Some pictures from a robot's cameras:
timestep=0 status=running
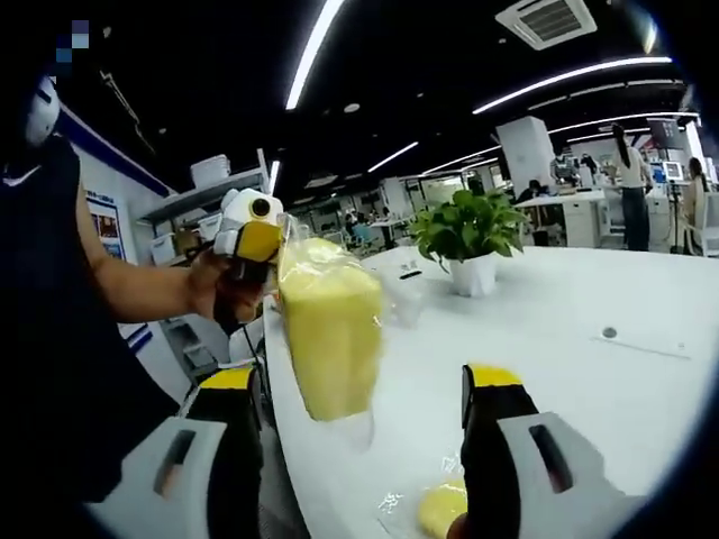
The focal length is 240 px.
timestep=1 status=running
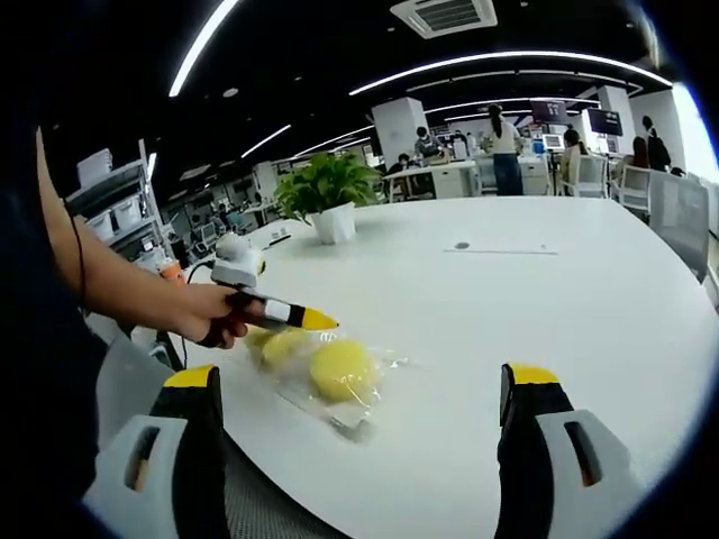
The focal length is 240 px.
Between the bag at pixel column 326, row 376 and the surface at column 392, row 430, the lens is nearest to the surface at column 392, row 430.
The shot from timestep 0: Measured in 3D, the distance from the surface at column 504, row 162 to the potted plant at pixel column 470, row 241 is five hundred ninety-eight centimetres.
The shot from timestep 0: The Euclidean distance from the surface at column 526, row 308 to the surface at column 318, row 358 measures sixty-one centimetres.
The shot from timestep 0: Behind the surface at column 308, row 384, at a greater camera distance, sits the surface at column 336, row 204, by six hundred twenty-five centimetres.
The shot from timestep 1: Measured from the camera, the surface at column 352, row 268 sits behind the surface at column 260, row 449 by forty-one centimetres.
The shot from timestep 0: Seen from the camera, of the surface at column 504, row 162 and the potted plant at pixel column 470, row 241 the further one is the surface at column 504, row 162.
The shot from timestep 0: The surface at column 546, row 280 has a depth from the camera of fifty-eight centimetres.
